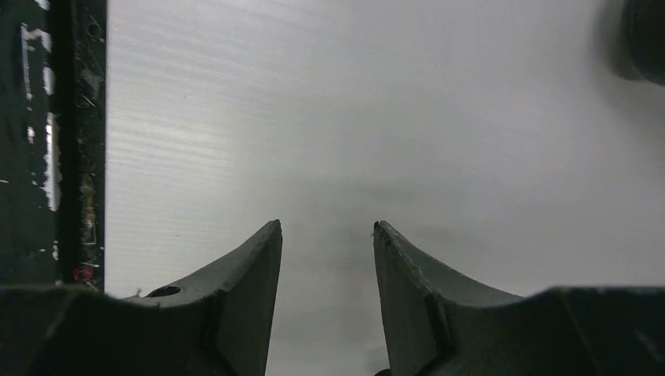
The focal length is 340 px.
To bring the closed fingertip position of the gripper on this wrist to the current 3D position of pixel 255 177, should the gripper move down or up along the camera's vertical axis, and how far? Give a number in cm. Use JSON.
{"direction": "up", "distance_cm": 2.3}

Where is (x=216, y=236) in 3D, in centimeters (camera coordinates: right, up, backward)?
(-6.3, -2.6, -18.5)

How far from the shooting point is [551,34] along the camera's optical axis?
184mm

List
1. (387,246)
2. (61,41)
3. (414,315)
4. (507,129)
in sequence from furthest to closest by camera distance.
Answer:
(507,129)
(61,41)
(387,246)
(414,315)

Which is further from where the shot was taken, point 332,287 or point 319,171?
point 332,287

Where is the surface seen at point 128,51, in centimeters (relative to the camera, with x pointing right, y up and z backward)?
(-9.3, 6.4, -15.5)

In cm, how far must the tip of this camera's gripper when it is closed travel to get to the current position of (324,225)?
4.3

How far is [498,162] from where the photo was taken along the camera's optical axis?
200mm

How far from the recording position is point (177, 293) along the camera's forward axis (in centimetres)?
7.1

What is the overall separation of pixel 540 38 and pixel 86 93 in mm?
236

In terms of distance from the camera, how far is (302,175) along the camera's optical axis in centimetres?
18.3

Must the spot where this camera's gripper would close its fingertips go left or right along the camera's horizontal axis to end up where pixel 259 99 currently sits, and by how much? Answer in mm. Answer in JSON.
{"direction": "left", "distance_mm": 34}

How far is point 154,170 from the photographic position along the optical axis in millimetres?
170

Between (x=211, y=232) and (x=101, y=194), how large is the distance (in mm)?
58

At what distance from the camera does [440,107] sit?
0.606 feet

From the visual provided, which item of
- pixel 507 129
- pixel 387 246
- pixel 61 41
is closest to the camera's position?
pixel 387 246

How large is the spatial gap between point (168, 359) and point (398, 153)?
0.16 metres

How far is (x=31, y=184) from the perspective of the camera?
161 mm

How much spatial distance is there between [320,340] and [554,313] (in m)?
0.20

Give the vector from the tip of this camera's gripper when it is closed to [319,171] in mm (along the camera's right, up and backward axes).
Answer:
(-5, 26, -34)

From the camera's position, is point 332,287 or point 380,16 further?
point 332,287

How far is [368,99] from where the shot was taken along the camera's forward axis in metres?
0.18

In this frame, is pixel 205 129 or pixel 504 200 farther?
pixel 504 200

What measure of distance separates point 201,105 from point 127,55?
3.9 cm

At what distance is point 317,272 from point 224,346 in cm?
13.3

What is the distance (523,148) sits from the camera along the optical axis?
200 mm

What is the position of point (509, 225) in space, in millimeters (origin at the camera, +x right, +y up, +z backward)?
(113, -23, -213)
